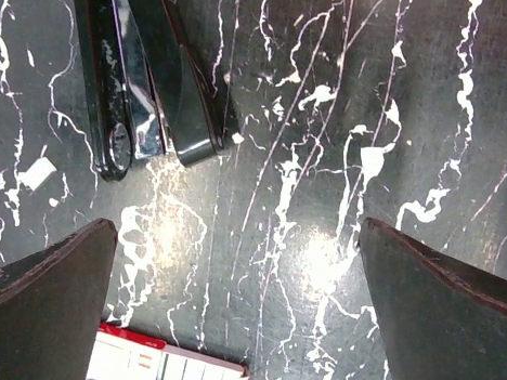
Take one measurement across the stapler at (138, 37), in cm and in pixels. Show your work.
True size ≈ 5.8 cm
Edges: (80, 48), (182, 30)
Size in pixels = √((182 - 80)² + (48 - 30)²) = 104 px
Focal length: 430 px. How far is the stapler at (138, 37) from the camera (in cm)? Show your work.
Distance from the camera = focal length · true size / size in pixels = 430 · 5.8 / 104 = 24.0 cm
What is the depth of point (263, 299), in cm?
27.8
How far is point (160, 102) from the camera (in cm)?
23.4
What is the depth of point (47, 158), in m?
0.283
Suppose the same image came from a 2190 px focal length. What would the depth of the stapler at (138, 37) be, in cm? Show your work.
Distance from the camera = focal length · true size / size in pixels = 2190 · 5.8 / 104 = 122.1 cm
